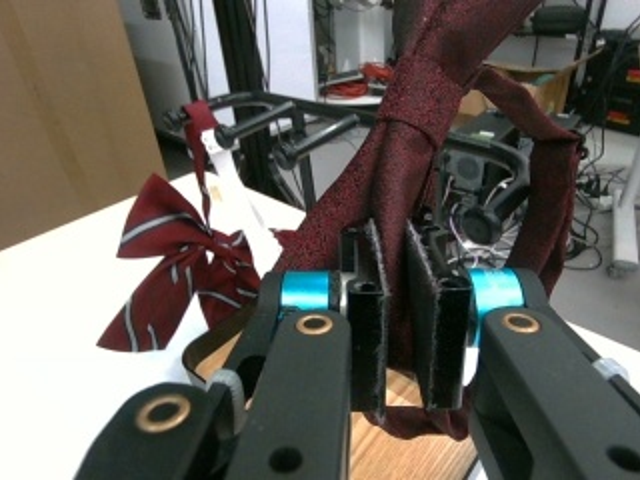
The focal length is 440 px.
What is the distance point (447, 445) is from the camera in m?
0.253

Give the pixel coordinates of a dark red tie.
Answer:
[421,131]

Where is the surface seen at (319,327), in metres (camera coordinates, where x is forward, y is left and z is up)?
(0.068, 0.000, -0.013)

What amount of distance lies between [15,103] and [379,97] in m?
1.846

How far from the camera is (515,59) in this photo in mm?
2680

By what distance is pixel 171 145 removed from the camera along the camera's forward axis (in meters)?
2.443

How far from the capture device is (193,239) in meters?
0.301

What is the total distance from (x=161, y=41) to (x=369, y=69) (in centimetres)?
124.7

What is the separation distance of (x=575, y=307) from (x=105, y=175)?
1845 mm

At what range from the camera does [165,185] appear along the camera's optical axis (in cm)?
28.5

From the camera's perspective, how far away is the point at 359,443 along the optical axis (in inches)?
10.28

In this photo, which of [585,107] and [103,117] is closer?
[103,117]

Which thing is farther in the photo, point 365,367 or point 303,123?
point 303,123

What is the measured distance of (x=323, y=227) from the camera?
9.8 cm

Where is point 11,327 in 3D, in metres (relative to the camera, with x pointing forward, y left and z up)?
(0.393, 0.270, -0.076)

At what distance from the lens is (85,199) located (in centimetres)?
186.9

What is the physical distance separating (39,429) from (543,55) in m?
3.014

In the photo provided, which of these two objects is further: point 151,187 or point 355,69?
point 355,69
